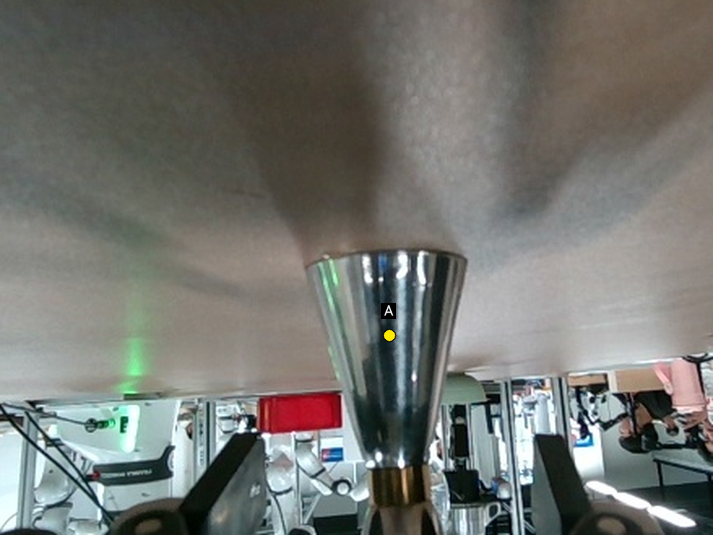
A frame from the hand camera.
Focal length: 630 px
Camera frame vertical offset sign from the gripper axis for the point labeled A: up
